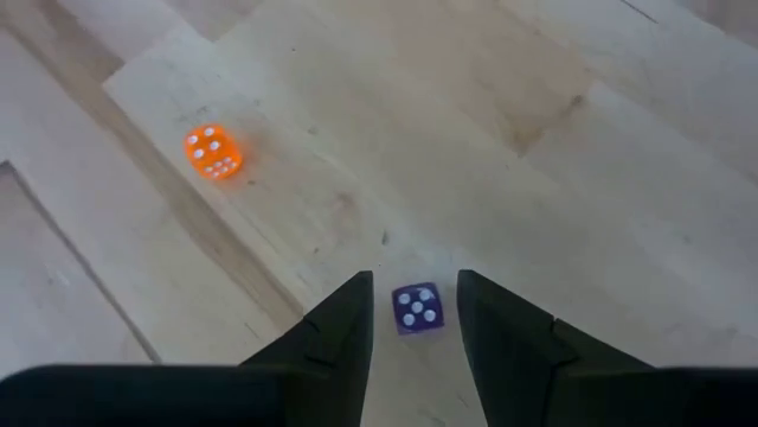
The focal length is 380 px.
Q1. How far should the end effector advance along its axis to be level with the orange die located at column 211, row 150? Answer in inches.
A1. 1.3 in along the approach axis.

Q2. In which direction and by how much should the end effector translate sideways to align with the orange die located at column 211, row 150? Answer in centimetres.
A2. Best guess: 6.8 cm to the left.

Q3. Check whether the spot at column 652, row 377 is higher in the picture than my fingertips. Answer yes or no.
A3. No.

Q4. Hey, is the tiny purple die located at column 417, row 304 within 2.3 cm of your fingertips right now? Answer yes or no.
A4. yes

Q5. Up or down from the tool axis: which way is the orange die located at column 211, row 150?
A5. It's up in the gripper's frame.

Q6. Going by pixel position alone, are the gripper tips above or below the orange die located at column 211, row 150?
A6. In the shot, the gripper tips are below the orange die located at column 211, row 150.

